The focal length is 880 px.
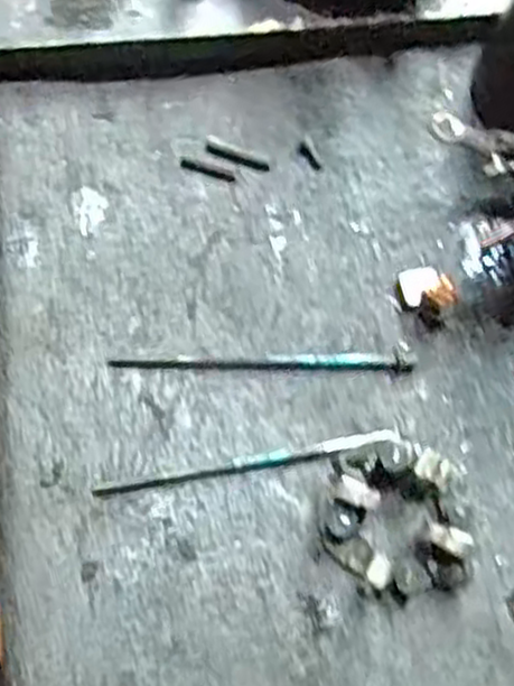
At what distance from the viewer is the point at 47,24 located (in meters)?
0.439

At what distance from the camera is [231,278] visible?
445 mm

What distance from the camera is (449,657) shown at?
1.302 feet

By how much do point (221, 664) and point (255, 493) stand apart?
77mm

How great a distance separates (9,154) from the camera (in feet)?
1.495

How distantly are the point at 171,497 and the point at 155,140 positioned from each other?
0.620ft

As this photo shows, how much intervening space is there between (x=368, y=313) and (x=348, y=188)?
6.8 centimetres

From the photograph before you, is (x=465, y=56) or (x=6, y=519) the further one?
(x=465, y=56)

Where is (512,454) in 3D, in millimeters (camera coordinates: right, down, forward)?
(121, 53, 423)

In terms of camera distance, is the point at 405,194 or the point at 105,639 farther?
the point at 405,194

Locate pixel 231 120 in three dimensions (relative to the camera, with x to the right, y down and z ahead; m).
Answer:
(-0.014, -0.119, 0.466)

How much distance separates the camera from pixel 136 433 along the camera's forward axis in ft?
1.376

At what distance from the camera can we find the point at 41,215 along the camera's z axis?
0.443 meters

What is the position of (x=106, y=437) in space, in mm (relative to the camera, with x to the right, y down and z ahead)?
(-72, 45, 416)

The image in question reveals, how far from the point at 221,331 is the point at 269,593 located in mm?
126

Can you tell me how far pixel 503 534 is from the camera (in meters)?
0.412

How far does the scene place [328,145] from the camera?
1.512 feet

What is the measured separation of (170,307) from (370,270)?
4.03 inches

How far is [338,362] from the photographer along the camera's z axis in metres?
0.429

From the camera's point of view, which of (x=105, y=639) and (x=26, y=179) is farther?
(x=26, y=179)

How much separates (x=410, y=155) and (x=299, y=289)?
9.5cm
